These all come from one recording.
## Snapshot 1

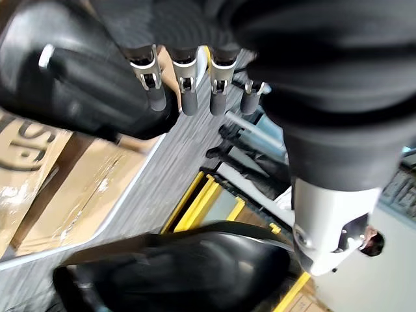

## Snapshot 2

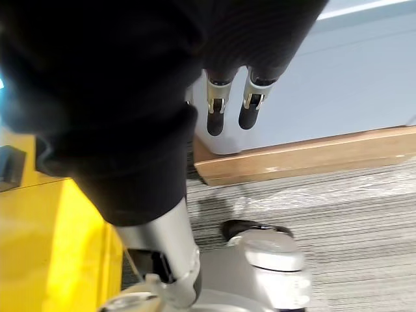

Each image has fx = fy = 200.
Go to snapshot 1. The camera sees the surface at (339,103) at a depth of 0.054 meters.
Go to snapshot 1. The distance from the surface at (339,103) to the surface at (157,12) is 0.066 meters.
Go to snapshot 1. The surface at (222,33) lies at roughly 0.067 meters from the camera.
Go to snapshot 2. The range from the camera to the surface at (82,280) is 0.385 meters.
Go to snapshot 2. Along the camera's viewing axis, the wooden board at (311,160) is 0.468 meters out.
